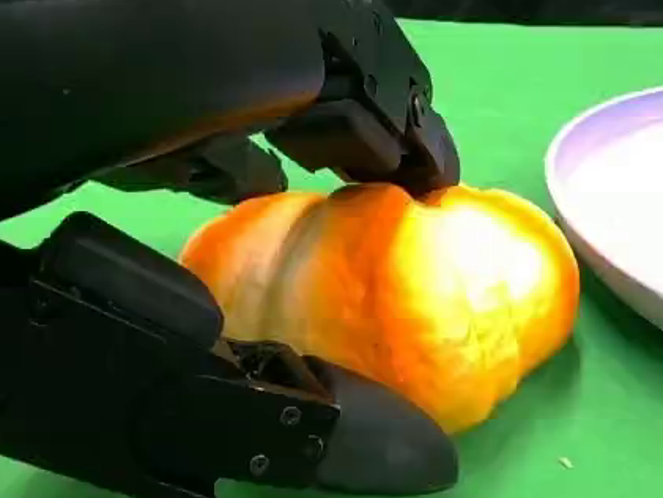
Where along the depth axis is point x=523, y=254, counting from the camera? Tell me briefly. 13.9 cm.
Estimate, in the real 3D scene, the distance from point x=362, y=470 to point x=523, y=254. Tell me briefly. I'd say 6.8 cm.
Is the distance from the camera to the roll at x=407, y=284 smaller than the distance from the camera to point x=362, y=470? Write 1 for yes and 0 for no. 0
